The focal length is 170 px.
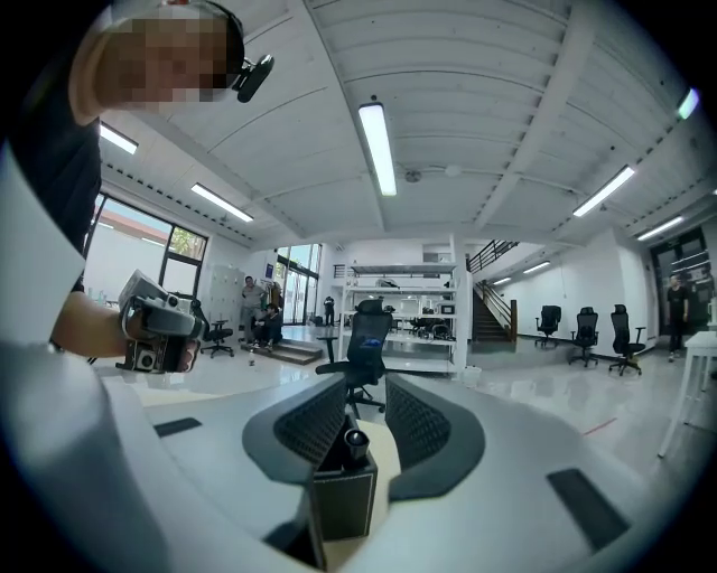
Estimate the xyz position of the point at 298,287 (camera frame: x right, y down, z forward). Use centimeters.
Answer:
(-192.7, -5.3, 501.0)

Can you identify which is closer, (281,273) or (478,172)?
(478,172)

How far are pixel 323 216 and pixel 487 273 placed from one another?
16.145 ft

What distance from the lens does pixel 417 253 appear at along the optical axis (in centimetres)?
472.5

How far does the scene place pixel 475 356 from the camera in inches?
123.53

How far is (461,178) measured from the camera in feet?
6.276

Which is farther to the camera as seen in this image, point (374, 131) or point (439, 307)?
point (439, 307)

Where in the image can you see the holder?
(342, 497)

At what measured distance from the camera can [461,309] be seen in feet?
8.547

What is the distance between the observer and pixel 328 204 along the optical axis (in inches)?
109.23

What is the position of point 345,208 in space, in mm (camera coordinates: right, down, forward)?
(-286, -1460, 2898)

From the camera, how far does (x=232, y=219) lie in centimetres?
311.5

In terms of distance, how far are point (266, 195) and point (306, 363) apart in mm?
2988

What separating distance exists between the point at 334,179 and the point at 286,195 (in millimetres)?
923

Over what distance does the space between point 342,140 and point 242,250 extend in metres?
4.025

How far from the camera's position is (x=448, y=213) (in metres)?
2.774

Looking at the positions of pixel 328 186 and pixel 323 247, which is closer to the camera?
pixel 328 186

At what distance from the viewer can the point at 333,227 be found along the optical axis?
362.6 cm
